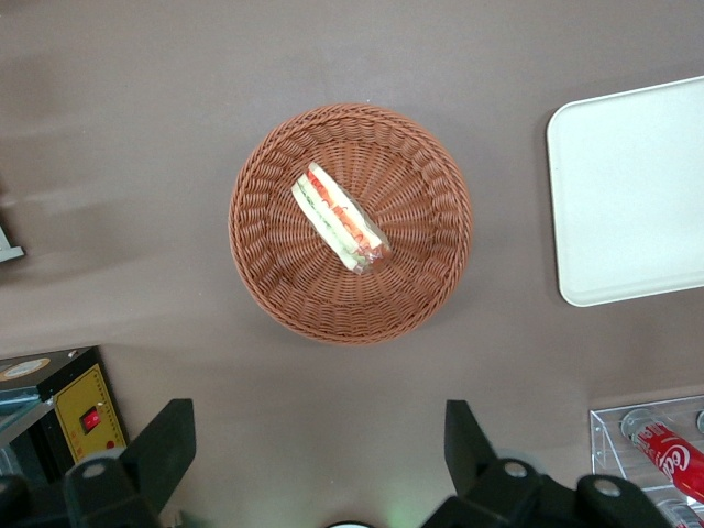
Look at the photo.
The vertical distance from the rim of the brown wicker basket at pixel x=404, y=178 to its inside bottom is 46 mm.
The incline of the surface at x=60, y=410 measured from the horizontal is 89°.
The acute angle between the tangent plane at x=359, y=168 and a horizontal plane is 2°.
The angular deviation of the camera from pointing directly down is 13°.
